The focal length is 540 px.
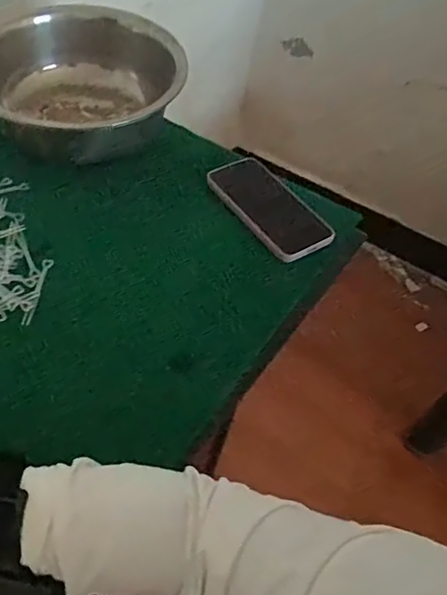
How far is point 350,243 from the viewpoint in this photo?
63.2cm

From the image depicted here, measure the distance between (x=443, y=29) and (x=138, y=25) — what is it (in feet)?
2.03

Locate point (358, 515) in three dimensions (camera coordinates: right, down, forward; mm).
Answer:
(302, 498, 1307)

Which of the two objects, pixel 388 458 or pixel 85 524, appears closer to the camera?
pixel 85 524

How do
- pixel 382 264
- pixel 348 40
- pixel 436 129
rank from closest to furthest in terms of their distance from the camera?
1. pixel 436 129
2. pixel 348 40
3. pixel 382 264

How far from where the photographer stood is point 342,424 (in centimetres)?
138.3

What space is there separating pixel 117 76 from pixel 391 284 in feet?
3.81

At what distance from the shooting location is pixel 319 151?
1.71 m

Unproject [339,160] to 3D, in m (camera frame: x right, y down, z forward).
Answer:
(0.340, -0.416, 1.657)

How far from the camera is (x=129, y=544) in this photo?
1.153ft

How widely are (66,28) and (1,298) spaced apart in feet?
1.16

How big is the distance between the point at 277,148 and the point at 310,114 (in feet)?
0.68

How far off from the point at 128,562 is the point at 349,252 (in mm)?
413

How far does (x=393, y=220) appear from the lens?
160.0 centimetres

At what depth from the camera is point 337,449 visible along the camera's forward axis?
135.0 cm

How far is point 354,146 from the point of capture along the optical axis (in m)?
1.56

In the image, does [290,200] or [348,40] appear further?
[348,40]

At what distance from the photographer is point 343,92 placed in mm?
1521

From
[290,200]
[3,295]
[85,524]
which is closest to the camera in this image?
[85,524]

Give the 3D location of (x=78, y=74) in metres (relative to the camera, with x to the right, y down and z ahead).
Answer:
(-0.204, -0.314, 0.722)

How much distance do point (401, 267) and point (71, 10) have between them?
1.24 m

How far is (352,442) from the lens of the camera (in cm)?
133.0

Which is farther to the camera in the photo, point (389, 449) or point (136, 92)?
point (389, 449)
